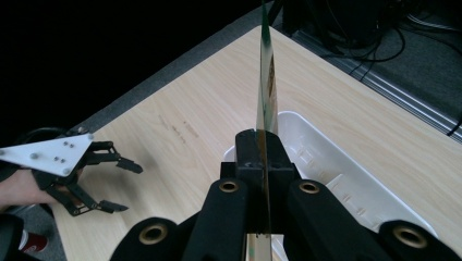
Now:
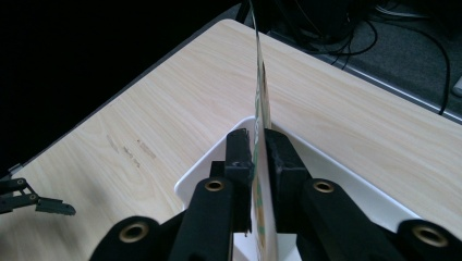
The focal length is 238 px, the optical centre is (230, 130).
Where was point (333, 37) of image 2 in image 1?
[360, 42]
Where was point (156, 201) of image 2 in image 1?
[197, 170]
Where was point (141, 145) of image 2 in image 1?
[186, 125]
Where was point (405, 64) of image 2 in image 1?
[429, 76]
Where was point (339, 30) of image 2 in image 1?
[366, 37]
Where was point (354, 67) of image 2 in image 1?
[377, 74]
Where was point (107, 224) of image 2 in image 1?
[160, 184]
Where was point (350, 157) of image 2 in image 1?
[355, 153]
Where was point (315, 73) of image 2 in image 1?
[336, 82]
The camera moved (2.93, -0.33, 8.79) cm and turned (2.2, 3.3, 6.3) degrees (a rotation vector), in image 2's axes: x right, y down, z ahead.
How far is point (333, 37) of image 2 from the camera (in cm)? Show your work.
In image 1: (360, 42)
Lens distortion: small
With the camera's turn undone = (360, 42) rotated by (-2.2, -3.3, -6.3) degrees = (332, 42)
Parallax in y = 42 - 37 = 5 px, too small to triangulate
Depth: about 127.9 cm
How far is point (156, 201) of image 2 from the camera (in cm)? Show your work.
In image 1: (197, 170)
Lens distortion: small
With the camera's turn undone = (197, 170) rotated by (-2.2, -3.3, -6.3) degrees = (188, 184)
Parallax in x = 188 - 156 = 32 px
Pixels from centre = 188 - 230 = -42 px
Depth = (focal length * move right - pixels from centre * move ahead) / parallax = (238 * 2.93 - (-42) * 8.79) / 32 = (697.34 - (-369.18)) / 32 = 1066.52 / 32 = 33.3 cm
